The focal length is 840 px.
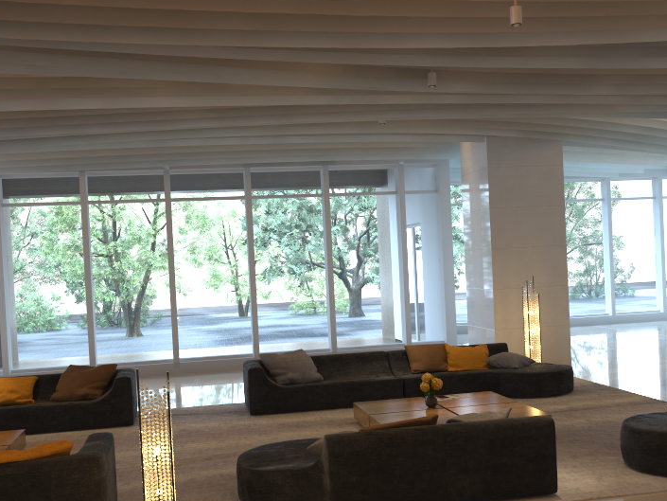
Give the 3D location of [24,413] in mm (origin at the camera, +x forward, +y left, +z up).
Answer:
(9377, 3451, -1818)

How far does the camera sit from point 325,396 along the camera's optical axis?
32.7ft

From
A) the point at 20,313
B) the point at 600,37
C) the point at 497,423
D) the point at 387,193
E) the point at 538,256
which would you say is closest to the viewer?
the point at 497,423

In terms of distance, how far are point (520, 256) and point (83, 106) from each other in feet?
23.0

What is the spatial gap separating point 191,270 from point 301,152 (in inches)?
112

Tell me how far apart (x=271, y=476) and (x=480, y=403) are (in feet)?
11.2

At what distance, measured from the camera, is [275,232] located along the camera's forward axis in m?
15.0

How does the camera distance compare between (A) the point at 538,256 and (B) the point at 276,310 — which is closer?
(A) the point at 538,256

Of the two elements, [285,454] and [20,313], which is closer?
[285,454]

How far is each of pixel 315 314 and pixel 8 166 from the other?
570 centimetres

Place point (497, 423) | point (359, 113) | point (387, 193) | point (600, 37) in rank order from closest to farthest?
point (497, 423)
point (600, 37)
point (359, 113)
point (387, 193)

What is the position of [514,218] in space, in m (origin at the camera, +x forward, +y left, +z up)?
(12.93, -2.79, 0.49)

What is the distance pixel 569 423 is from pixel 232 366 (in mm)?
7379

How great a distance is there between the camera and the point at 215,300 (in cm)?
1473

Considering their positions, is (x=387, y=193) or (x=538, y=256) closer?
(x=538, y=256)

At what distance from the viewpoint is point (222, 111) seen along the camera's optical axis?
10.2 metres

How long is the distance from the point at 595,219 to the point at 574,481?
48.7 ft

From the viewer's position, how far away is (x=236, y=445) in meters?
8.25

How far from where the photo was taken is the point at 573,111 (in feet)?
34.3

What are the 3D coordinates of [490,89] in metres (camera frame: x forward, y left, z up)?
(8.93, -1.67, 1.70)

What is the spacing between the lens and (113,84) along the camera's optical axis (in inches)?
342

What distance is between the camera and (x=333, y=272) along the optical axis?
15.1 meters

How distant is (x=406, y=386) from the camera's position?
10185 mm
